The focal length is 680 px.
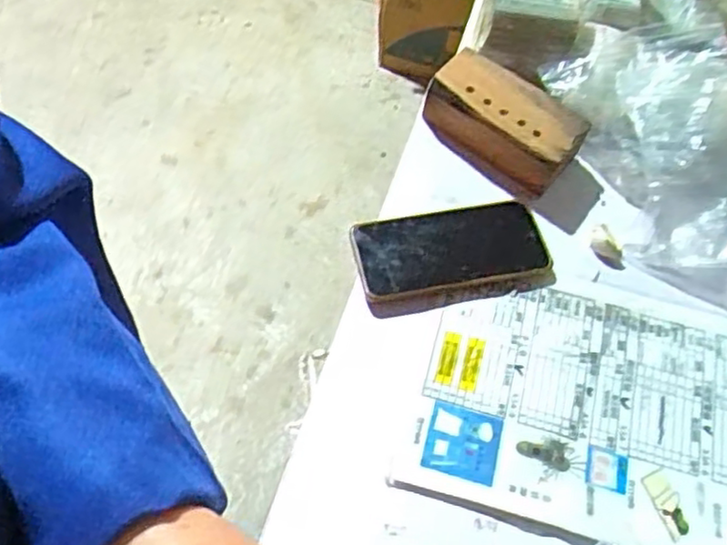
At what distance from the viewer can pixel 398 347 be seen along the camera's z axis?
1.788ft

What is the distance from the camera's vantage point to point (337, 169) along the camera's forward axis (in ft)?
5.074

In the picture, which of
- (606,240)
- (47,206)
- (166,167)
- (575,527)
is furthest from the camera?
(166,167)

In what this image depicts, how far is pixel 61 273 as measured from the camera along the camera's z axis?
0.267 metres

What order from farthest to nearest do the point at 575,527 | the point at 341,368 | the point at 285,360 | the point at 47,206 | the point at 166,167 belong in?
the point at 166,167, the point at 285,360, the point at 341,368, the point at 575,527, the point at 47,206

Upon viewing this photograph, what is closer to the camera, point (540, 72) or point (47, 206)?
point (47, 206)

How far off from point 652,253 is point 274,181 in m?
1.055

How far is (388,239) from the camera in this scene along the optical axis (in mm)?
580

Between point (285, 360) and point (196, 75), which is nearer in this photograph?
point (285, 360)

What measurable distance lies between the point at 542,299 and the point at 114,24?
152.4 cm

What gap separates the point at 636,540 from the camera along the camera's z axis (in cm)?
48.0

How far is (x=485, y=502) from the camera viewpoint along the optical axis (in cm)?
49.0

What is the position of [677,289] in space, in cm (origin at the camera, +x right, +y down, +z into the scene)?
(26.3, 1.4, 58.0)

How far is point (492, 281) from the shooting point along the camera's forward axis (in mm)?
571

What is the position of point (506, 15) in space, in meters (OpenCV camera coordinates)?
(0.134, -0.240, 0.642)

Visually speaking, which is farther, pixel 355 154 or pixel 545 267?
pixel 355 154

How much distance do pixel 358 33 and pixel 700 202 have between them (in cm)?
128.1

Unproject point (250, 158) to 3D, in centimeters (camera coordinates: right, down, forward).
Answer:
(-25.7, -25.9, 154.5)

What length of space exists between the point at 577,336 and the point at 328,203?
3.204ft

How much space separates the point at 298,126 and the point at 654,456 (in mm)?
1220

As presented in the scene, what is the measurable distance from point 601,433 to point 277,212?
3.508ft

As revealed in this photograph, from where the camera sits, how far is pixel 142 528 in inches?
7.95

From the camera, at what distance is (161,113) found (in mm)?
1634
